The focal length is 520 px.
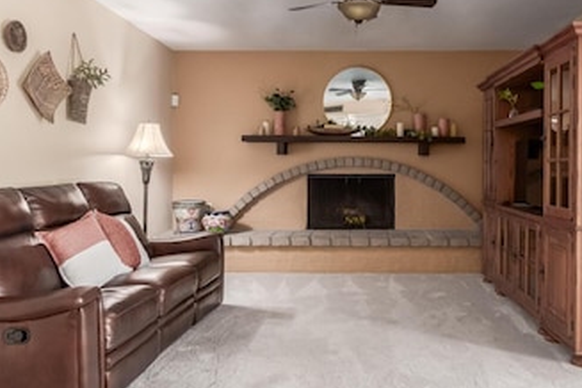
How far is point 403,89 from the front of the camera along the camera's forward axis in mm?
6094

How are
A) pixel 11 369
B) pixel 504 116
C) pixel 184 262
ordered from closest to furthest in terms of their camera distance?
pixel 11 369 → pixel 184 262 → pixel 504 116

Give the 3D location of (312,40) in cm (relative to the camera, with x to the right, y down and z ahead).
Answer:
(25, -171, 566)

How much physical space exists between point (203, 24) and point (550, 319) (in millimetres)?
3981

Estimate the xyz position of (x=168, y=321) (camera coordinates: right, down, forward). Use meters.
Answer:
(-0.73, 0.77, 3.38)

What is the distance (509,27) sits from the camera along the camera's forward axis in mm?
4877

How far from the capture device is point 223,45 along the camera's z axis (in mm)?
6027

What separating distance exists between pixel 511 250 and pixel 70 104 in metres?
3.70

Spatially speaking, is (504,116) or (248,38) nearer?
(504,116)

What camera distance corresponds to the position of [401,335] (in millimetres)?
3584

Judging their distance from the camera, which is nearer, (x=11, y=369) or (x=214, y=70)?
(x=11, y=369)

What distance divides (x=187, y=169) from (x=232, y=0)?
2655 mm

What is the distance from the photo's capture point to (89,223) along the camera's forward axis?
3.61 metres

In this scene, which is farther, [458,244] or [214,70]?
[214,70]

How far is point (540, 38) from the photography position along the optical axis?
5.28m

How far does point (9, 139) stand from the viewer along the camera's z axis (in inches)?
138

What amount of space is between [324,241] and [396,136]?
151 cm

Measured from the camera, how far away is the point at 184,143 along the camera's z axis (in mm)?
6484

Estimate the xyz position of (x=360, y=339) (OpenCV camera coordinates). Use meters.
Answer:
(0.48, 0.96, 3.54)

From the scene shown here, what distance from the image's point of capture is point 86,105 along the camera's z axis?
4.28 metres

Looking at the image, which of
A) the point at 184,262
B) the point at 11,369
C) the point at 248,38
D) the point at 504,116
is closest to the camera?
the point at 11,369

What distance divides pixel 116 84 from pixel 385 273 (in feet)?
10.5

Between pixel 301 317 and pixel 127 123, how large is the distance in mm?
2515
